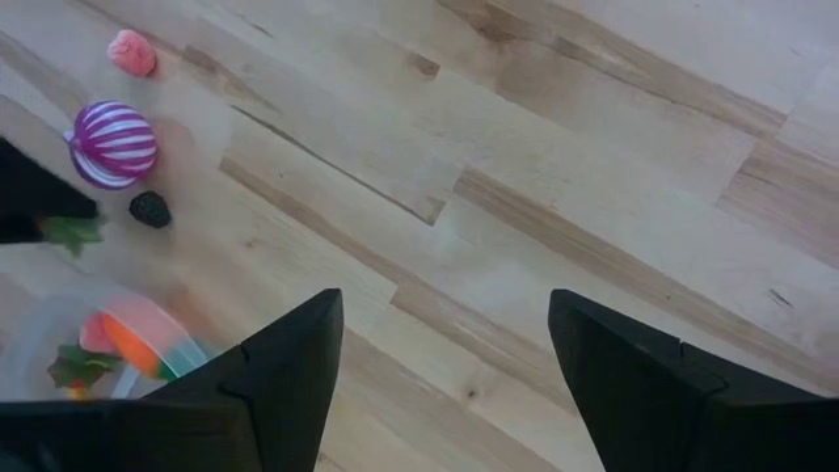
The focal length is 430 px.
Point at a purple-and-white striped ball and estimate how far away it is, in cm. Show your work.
Position in the image: (113, 144)
Edges: (99, 102), (125, 186)
Span in the image = √((125 − 99)² + (186 − 102)²) = 88 px
True span ≈ 5.7 cm
Distance = focal length × true span ÷ span in the image = 430 × 5.7 ÷ 88 = 27.9 cm
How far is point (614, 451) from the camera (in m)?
0.081
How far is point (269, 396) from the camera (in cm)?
6.2
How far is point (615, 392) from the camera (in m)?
0.080
